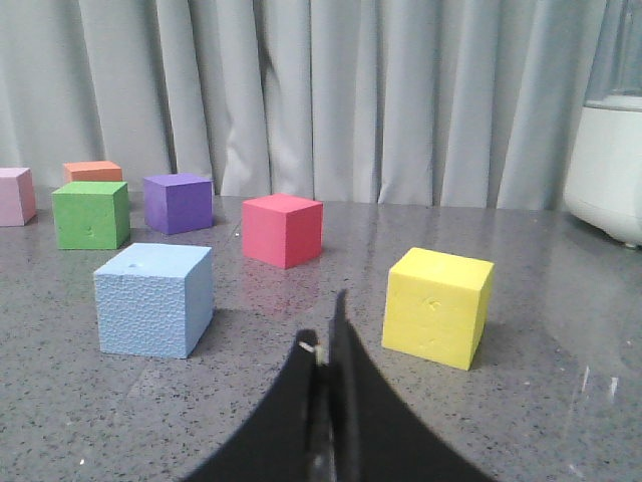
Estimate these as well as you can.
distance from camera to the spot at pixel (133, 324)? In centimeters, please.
That's 33.1 cm.

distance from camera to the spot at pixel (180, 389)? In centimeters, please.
That's 30.4 cm.

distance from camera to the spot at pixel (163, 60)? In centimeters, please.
That's 75.3 cm.

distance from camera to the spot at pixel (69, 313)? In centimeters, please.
That's 39.2 cm.

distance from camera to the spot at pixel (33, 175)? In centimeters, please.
That's 79.8 cm.

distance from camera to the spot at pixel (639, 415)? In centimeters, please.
That's 29.5 cm.

